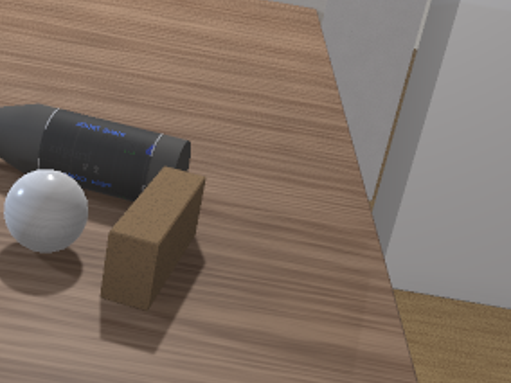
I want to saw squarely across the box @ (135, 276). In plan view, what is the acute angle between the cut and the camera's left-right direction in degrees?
6
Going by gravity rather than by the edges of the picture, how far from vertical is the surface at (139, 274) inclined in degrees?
0
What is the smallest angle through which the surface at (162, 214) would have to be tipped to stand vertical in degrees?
89
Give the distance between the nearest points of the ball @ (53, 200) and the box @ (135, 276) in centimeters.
2.3
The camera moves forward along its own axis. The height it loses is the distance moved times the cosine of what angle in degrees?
67
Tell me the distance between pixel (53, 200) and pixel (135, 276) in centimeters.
5.8
